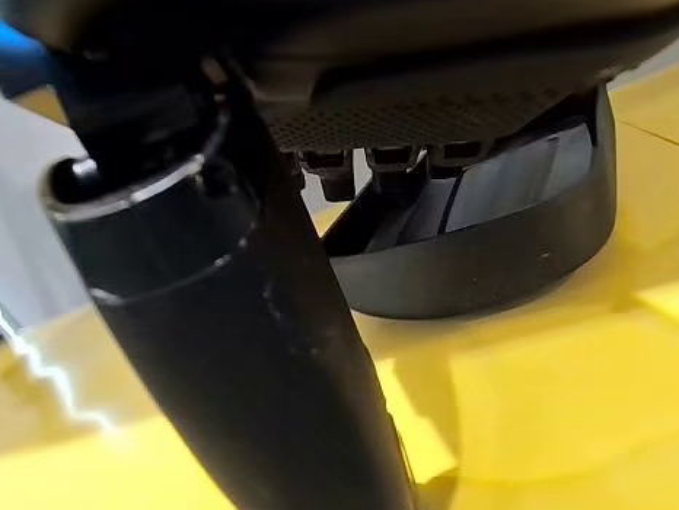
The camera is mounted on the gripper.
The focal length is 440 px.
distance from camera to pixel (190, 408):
6 cm.
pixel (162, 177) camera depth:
5 cm.
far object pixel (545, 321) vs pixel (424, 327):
Pixel (424, 327).
